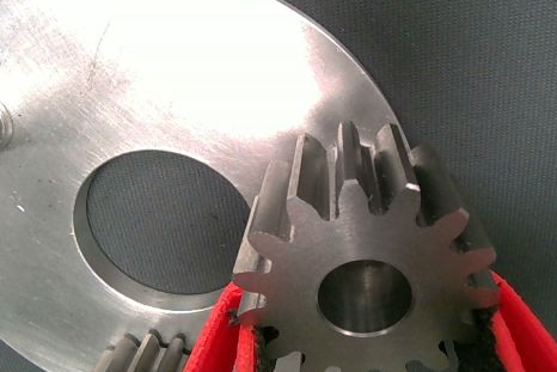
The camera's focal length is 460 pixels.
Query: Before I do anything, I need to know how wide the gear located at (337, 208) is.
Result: Roughly 0.04 m.
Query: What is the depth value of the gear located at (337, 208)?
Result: It's about 0.07 m away.
